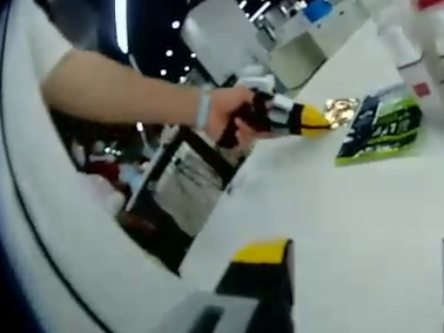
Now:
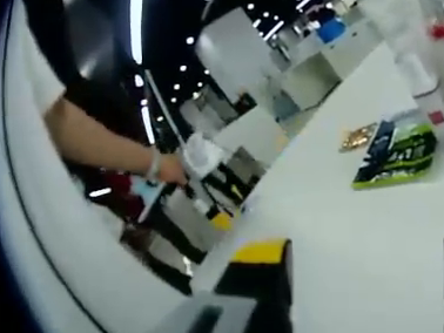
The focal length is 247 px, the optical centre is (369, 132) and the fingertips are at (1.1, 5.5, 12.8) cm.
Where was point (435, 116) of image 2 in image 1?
[419, 88]
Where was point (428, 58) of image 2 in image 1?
[412, 29]
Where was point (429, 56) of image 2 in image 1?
[413, 27]
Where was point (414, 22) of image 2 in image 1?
out of view
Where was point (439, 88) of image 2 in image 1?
[424, 59]
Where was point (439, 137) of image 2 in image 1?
[425, 111]
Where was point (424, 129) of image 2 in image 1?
[409, 103]
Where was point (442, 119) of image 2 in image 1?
[427, 91]
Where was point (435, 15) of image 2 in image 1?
out of view
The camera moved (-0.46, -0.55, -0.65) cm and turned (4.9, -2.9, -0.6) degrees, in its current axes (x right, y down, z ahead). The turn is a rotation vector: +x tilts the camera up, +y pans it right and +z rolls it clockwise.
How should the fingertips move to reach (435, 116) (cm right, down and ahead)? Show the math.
In image 1: (419, 88)
Lens distortion: small
Corrected for the turn = (419, 88) rotated by (-4.9, 2.9, 0.6) degrees = (432, 110)
Parallax in y = 110 - 116 = -6 px, too small to triangulate
Depth ≈ 24.1 cm
Right of the camera ≈ 6.6 cm
Down from the camera ≈ -1.6 cm
Offset = (right, down, depth) - fingertips = (6.6, -1.6, 24.1) - (1.1, 5.5, 12.8) = (5.5, -7.1, 11.3) cm
If I closed now, would that point be between the fingertips? no
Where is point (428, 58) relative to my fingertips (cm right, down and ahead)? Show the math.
In image 1: (412, 29)
Lens distortion: small
Corrected for the turn = (412, 29) rotated by (-4.9, 2.9, 0.6) degrees = (424, 53)
Parallax in y = 53 - 58 = -5 px, too small to triangulate
Depth ≈ 22.2 cm
Right of the camera ≈ 5.5 cm
Down from the camera ≈ -7.1 cm
Offset = (right, down, depth) - fingertips = (5.5, -7.1, 22.2) - (1.1, 5.5, 12.8) = (4.4, -12.6, 9.4) cm
If I closed now, would that point be between the fingertips? no
